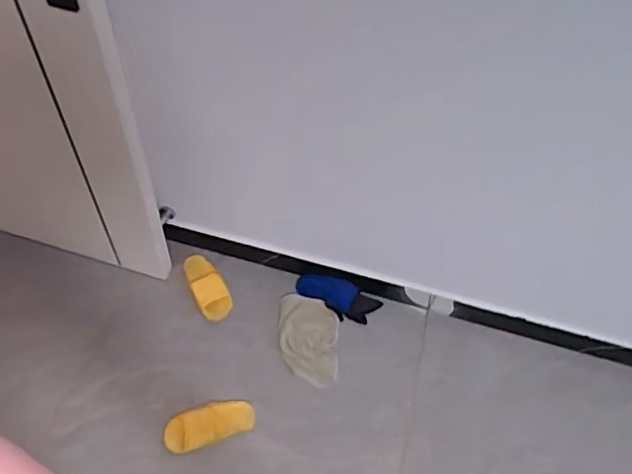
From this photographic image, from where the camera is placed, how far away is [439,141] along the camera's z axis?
903 mm

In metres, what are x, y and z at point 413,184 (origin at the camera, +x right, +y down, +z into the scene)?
(0.186, -0.101, 1.057)

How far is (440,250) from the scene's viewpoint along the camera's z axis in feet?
4.117

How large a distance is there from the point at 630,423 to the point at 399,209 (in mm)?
761

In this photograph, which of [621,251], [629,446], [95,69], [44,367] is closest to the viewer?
[95,69]

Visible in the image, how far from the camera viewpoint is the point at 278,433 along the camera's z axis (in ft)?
4.211

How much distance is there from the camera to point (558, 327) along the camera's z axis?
1370mm

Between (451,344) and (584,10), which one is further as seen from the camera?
(451,344)

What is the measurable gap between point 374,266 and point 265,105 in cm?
60.4

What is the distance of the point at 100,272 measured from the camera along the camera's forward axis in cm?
152.9

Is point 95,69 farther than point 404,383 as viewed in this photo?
No

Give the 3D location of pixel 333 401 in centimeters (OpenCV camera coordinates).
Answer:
(4.3, 41.6, 137.9)

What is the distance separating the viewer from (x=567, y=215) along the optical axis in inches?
42.75

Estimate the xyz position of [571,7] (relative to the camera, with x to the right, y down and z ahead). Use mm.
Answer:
(296, -268, 652)

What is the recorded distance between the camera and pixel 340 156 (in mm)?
1004

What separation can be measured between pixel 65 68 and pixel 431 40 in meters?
0.650

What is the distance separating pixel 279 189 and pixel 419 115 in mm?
448

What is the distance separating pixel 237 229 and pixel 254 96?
22.61 inches

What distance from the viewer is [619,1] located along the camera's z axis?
2.215 ft

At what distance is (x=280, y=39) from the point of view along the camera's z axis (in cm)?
66.0

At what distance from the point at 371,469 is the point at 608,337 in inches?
25.64

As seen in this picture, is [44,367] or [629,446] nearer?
[629,446]

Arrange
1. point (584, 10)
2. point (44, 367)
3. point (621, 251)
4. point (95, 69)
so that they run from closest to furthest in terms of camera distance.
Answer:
point (584, 10) < point (95, 69) < point (621, 251) < point (44, 367)
